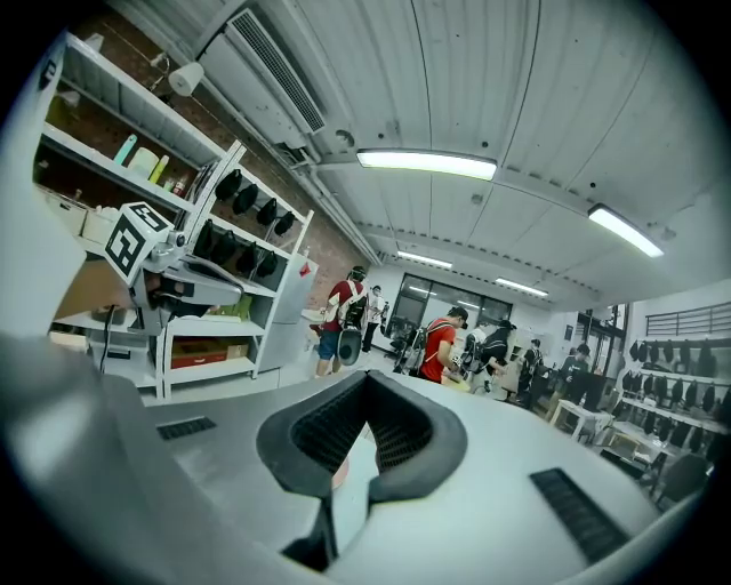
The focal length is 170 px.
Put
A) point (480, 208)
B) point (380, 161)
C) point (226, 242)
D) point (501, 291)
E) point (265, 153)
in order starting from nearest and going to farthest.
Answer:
point (226, 242) → point (380, 161) → point (265, 153) → point (480, 208) → point (501, 291)

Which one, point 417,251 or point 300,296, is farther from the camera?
point 417,251

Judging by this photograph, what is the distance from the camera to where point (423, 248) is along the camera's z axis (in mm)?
4030

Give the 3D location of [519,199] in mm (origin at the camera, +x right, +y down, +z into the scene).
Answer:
(1737, -1000, 1490)

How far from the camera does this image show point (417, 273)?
5206mm

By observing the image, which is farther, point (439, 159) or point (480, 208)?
point (480, 208)

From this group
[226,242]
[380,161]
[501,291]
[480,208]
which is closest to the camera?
[226,242]

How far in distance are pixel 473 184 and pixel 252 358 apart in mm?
3188

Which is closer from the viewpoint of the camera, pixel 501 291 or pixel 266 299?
pixel 266 299

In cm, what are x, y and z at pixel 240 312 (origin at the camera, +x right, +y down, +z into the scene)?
(-133.2, 27.4, 156.8)

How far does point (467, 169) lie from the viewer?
1.132 metres

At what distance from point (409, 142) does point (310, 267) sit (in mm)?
1831

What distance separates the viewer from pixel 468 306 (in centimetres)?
453.7

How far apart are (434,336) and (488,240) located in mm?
2200

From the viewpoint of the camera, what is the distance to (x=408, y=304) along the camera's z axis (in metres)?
5.169

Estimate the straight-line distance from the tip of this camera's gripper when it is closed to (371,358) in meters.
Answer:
4.269

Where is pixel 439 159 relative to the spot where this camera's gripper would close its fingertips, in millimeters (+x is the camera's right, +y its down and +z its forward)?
(577, -1069, 1043)

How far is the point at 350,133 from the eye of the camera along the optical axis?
1.182m

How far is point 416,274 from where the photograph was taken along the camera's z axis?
5.213 meters

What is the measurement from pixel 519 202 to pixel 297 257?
2690 mm

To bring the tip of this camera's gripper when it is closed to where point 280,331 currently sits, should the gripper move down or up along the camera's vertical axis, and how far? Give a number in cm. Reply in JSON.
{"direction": "down", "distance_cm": 50.0}

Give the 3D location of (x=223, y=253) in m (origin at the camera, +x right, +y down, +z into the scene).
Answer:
(-1.041, -0.240, 1.027)

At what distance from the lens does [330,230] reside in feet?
10.936

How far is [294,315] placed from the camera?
6.875 feet

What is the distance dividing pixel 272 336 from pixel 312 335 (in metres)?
0.878

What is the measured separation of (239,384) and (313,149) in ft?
9.046

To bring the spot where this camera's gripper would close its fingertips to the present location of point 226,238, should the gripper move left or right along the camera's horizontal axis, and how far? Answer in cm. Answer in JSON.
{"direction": "left", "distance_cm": 101.2}
